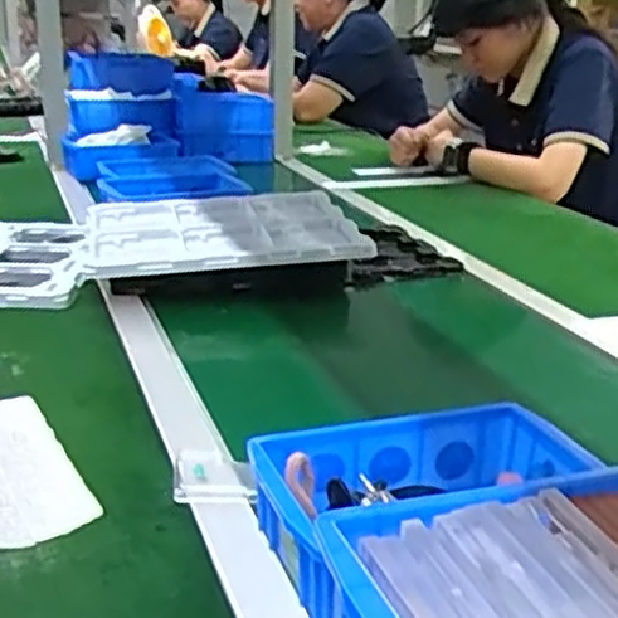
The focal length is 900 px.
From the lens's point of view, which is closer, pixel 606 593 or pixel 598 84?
pixel 606 593

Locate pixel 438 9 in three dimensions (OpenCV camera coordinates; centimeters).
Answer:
(25.0, -57.8, 176.8)

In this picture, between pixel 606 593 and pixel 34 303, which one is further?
pixel 34 303

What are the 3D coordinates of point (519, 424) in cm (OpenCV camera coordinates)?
(14.3, 7.9, 61.7)

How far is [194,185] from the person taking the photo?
4.754 feet

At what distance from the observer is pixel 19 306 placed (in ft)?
3.355

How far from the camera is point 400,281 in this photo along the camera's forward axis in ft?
3.721

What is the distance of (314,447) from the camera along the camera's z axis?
1.924 ft

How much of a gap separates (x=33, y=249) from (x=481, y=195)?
871mm

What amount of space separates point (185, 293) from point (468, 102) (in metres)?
1.094

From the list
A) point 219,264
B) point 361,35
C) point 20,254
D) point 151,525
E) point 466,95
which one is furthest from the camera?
point 361,35

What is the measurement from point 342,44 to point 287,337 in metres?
1.929

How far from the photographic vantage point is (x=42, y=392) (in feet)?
2.548

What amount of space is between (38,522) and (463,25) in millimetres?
1444

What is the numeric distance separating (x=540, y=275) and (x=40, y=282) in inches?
24.03

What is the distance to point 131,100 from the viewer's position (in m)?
1.965

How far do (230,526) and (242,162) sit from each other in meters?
1.450

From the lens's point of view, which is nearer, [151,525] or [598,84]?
[151,525]

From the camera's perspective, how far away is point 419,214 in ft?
5.375

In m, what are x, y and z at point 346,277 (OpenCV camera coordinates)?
(0.044, -0.037, 1.062)

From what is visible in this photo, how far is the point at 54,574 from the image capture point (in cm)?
53.4

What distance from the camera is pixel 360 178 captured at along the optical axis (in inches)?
71.39

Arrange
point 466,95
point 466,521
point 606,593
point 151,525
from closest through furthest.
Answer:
point 606,593, point 466,521, point 151,525, point 466,95
